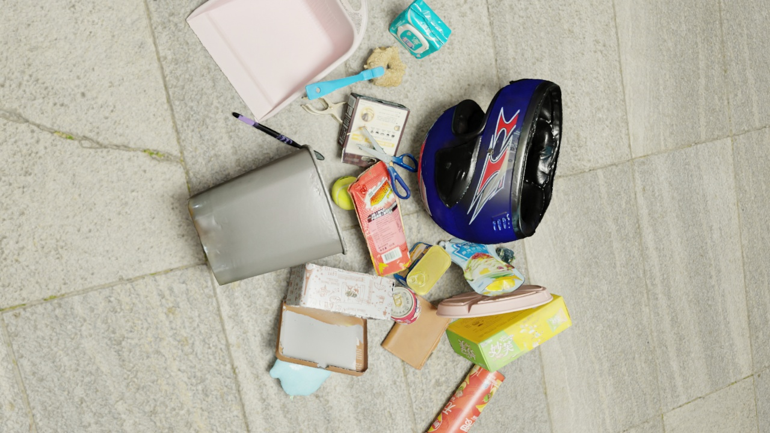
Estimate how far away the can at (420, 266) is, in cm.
111.3
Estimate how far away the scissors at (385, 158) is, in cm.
104.2
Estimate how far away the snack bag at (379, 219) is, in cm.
105.8
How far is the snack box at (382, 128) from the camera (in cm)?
105.7
